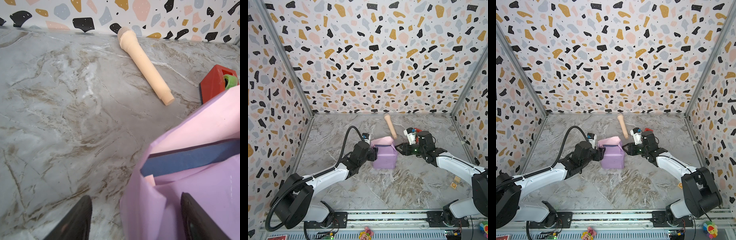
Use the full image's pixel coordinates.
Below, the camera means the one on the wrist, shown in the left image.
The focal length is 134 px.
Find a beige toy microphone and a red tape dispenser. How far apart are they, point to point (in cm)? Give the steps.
Beige toy microphone: at (145, 66), depth ≈ 32.7 cm
Red tape dispenser: at (212, 85), depth ≈ 32.7 cm
Difference in the image plane ≈ 17.0 cm
Depth difference = 32.7 − 32.7 = 0.0 cm
Straight-line distance = √(difference in the image plane² + depth difference²) = √(17.0² + 0.0²) = 17.0 cm
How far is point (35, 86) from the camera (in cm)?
26.3
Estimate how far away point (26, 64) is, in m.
0.282
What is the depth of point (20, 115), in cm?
23.1
